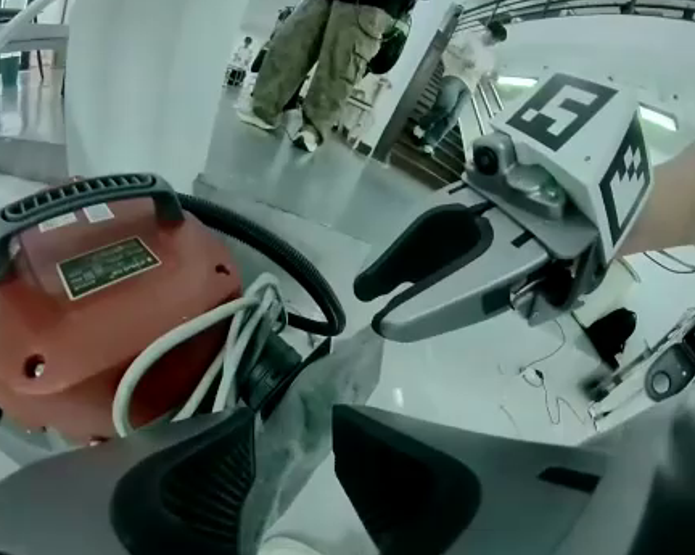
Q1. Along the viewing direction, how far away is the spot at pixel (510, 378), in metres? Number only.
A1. 1.170

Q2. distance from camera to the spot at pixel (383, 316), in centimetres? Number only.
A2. 14.3

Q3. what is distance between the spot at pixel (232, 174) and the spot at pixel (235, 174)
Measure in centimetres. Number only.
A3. 1.2

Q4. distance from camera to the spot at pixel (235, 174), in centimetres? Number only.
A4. 60.4

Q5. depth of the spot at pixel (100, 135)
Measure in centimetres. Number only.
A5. 24.2

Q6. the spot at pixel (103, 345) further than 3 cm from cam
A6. Yes

